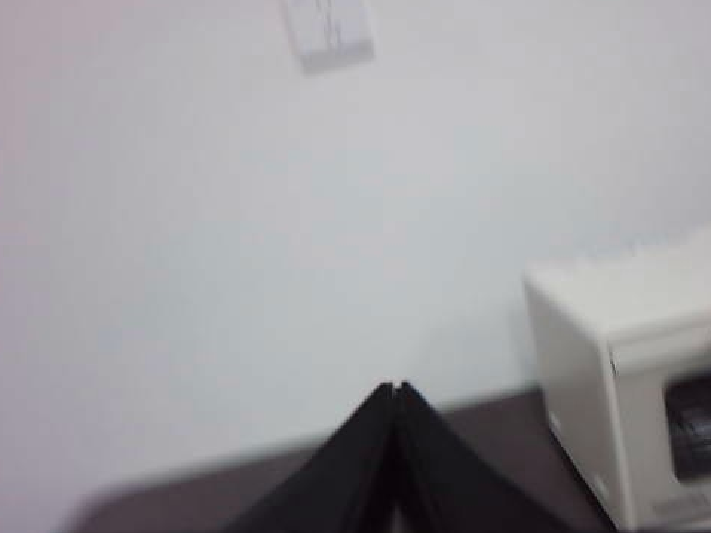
If I'm looking through this camera, how far away is the surface at column 165, row 532?
75.6 cm.
From this vantage point, how far off is the surface at column 469, row 174?
81.5 cm.
For this image, determine the depth of the surface at column 94, row 141.
80.6 cm.
Is the camera more than 7.5 cm away from the surface at column 402, row 490?
Yep.
What's the as-the-crow-flies distance from the surface at column 402, row 490 to the surface at column 165, row 532?
72.7 cm.
